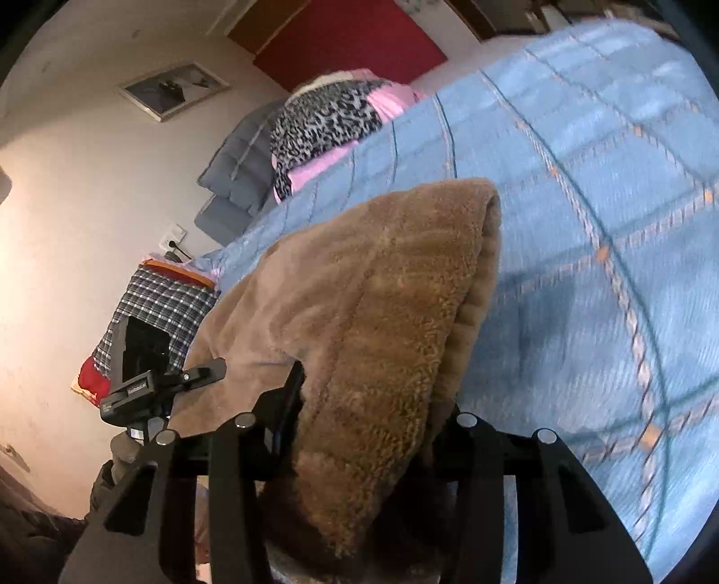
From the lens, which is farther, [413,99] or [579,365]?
[413,99]

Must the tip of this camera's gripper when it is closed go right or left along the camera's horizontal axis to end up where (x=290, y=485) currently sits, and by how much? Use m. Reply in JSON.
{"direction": "left", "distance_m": 0.020}

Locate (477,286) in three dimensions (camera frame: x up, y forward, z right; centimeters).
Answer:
(0.4, 9.3, 4.4)

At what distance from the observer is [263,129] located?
1755mm

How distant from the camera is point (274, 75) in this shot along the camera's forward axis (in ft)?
8.672

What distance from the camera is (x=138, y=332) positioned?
21.4cm

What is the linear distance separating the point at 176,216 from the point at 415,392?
5.497 ft

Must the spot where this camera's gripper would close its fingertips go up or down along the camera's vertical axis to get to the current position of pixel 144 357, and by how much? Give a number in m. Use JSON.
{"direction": "down", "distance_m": 0.024}

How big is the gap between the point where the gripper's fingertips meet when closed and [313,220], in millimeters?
565

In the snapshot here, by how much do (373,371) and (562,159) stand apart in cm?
29.6

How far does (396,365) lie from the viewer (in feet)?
0.255

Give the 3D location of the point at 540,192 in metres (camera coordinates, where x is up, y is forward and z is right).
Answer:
(0.100, 0.209, 0.177)

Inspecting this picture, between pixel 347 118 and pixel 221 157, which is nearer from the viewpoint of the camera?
pixel 347 118

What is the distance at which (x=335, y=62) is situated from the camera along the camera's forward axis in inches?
96.93

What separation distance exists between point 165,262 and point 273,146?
0.958 m

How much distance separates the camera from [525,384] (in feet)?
0.432

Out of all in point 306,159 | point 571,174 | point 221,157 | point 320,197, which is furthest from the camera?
point 221,157

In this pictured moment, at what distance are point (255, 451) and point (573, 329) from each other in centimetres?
17.0

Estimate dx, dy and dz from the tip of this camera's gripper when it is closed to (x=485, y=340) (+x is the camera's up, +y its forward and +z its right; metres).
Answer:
(0.006, 0.045, 0.088)

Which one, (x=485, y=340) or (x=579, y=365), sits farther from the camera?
(x=485, y=340)

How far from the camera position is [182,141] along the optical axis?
144.1 centimetres

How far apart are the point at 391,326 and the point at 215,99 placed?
110.16 inches

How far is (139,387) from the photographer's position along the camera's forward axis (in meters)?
0.172

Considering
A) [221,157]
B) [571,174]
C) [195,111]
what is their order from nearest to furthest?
[571,174] < [221,157] < [195,111]

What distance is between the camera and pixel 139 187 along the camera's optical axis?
1136 millimetres

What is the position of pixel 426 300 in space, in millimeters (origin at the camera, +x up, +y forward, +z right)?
(-1, 87, 23)

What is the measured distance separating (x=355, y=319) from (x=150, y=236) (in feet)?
5.069
